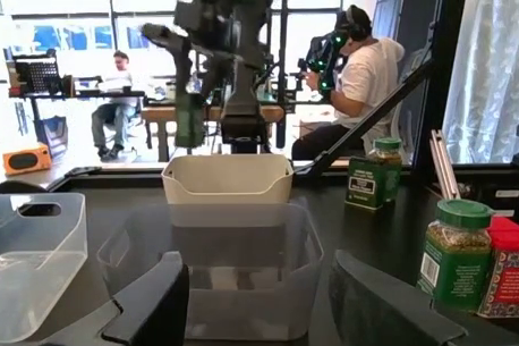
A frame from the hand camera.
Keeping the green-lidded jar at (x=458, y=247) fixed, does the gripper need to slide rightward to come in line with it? Yes
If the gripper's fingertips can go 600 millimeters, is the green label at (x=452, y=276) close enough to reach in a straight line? Yes
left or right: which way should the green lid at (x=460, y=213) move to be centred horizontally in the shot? Left
